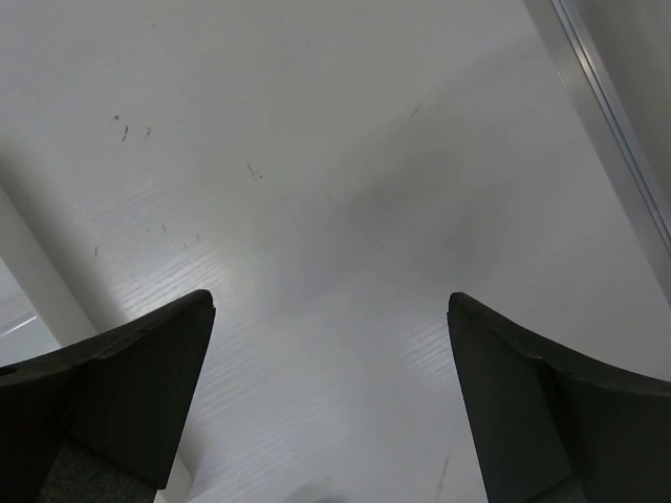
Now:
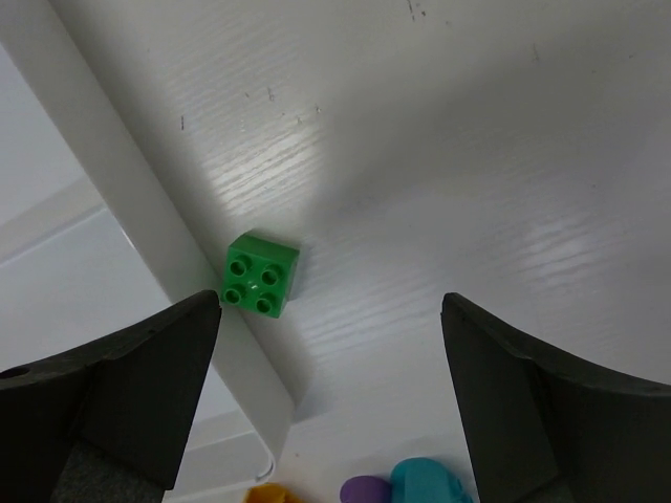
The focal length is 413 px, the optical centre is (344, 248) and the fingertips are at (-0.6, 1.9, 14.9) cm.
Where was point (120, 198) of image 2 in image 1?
[45, 307]
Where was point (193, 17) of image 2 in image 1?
[107, 182]
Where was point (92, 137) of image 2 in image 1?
[26, 265]
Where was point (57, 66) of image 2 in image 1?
[1, 218]
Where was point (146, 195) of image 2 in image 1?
[64, 306]
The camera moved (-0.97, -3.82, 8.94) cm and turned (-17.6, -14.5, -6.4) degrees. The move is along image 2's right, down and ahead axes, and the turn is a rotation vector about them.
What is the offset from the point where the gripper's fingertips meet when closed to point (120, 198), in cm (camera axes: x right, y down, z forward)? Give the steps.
Match in image 1: (45, 307)
Lens distortion: small
With the camera's turn undone = (45, 307) rotated by (17.6, 14.5, 6.4) degrees = (182, 155)
Parallax in x = 182 - 120 = 62 px
Pixels from centre = 182 - 344 = -162 px
Depth = (focal length * move right - pixels from centre * move ahead) / parallax = (413 * (-0.97) - (-162) * 8.94) / 62 = (-400.61 - (-1448.28)) / 62 = 1047.67 / 62 = 16.9 cm
Right of the camera = (x - centre x) * depth / focal length = (120 - 344) * 16.9 / 413 = -9.2 cm
Down from the camera = (y - centre y) * depth / focal length = (198 - 248) * 16.9 / 413 = -2.0 cm
From the fingertips = (right, down, depth) - fingertips = (-9.2, -2.0, 16.9) - (-0.6, 1.9, 14.9) = (-8.6, -3.9, 2.0) cm
Would the fingertips close on that exact spot? no
